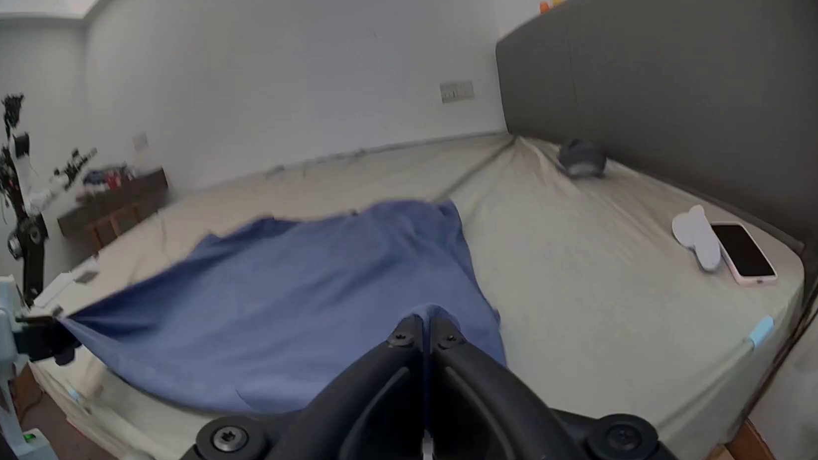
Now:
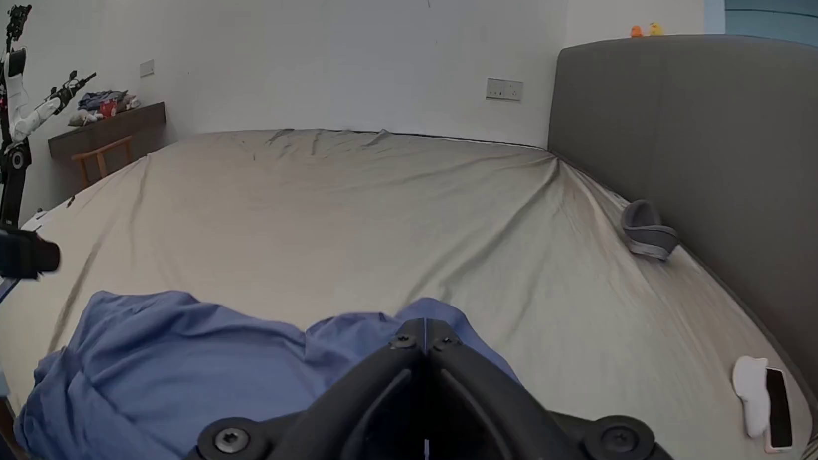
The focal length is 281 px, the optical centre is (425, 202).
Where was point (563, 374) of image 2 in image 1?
[498, 248]
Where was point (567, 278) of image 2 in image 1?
[506, 200]
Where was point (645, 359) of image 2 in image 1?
[574, 232]
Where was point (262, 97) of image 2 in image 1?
[250, 144]
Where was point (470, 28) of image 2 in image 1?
[414, 45]
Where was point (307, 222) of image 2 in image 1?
[307, 214]
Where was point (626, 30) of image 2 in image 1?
[536, 8]
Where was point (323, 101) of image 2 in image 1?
[304, 136]
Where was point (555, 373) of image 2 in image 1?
[492, 249]
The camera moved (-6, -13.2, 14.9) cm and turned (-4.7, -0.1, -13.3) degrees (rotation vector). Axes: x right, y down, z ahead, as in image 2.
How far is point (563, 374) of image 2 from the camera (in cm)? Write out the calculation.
Match in image 1: (498, 248)
Lens distortion: too large to triangulate
Depth ~ 24.8 cm
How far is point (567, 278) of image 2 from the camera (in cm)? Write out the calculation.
Match in image 1: (506, 200)
Lens distortion: too large to triangulate
Depth ~ 40.2 cm
